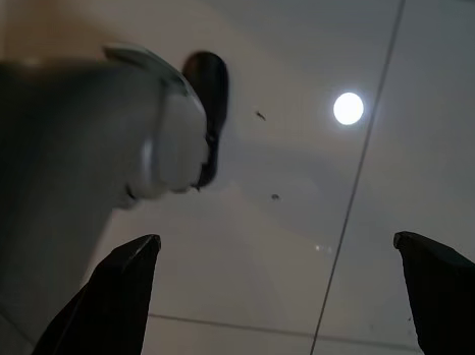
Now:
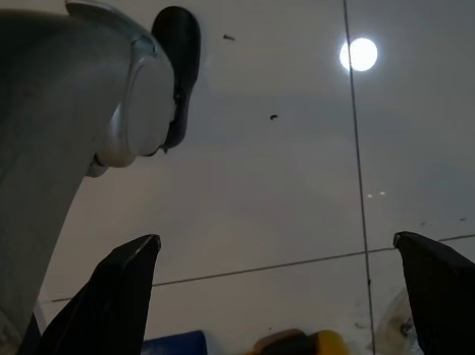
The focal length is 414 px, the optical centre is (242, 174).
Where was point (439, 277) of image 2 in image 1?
on the gripper
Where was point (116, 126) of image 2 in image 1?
moved
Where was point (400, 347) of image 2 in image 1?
out of view
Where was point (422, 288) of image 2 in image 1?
on the gripper
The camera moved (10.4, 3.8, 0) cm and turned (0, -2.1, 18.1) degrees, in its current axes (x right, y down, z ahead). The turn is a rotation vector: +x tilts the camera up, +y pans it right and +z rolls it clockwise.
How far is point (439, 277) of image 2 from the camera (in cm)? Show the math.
In image 1: it moves with the camera, so can't triangulate
Depth ≈ 8.9 cm
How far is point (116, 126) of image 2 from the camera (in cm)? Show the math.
In image 1: it moved, so can't triangulate
Depth ≈ 20.9 cm
